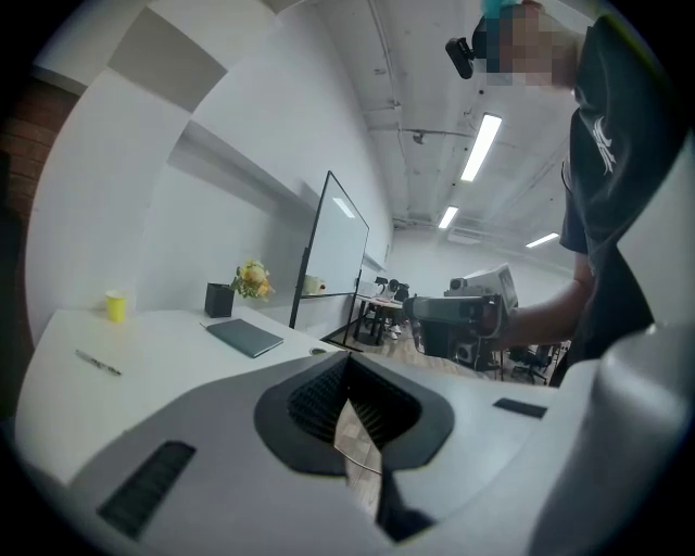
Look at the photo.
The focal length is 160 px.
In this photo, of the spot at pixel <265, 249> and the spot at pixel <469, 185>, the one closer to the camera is the spot at pixel <265, 249>.
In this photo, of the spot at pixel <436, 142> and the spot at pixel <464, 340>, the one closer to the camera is the spot at pixel <464, 340>.
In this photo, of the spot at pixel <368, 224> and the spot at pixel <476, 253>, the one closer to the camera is the spot at pixel <368, 224>.
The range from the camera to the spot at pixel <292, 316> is 1.00 m.
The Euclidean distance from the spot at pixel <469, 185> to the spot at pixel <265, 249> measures 3.91 m.
